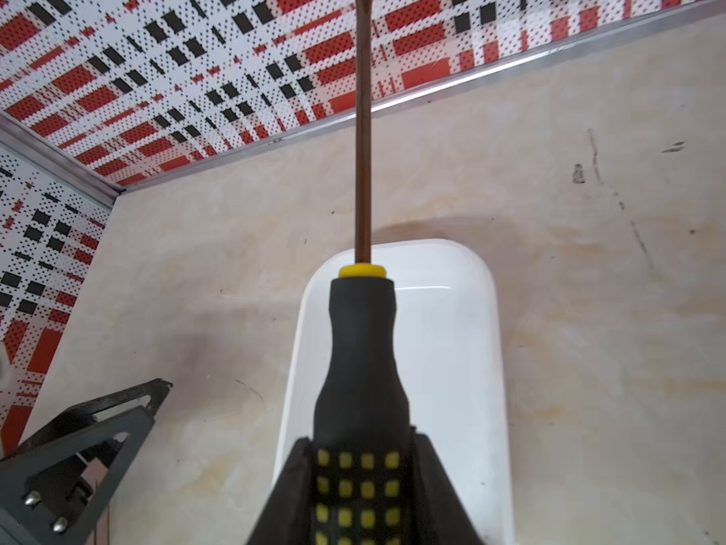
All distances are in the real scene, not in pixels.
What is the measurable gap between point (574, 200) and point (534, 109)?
124 millimetres

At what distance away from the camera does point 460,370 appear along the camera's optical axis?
290mm

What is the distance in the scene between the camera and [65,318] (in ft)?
2.054

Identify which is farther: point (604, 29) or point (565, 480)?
point (604, 29)

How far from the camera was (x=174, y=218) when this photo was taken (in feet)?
1.916

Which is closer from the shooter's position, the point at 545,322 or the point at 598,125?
the point at 545,322

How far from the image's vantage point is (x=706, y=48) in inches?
12.70

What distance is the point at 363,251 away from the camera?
0.346ft

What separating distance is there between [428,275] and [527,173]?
14.4cm

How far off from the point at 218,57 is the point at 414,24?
0.259m

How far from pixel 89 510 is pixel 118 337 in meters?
0.377

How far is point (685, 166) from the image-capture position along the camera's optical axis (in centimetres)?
28.5

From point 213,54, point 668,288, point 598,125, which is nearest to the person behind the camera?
point 668,288

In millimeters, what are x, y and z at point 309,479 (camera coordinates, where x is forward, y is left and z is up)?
(75, 12, -43)

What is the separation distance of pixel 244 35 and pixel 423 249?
1.165ft

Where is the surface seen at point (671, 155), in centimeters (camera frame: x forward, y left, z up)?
(29.3, -26.3, 9.4)

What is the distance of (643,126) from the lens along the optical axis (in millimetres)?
314

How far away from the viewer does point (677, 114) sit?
0.306 meters

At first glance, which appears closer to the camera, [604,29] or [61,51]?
[604,29]

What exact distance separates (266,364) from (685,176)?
423mm

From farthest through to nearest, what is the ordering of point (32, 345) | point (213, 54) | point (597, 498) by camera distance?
point (32, 345) > point (213, 54) > point (597, 498)

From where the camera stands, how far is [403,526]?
71 millimetres

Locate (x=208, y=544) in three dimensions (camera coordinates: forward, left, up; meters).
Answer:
(0.328, 0.150, -0.246)
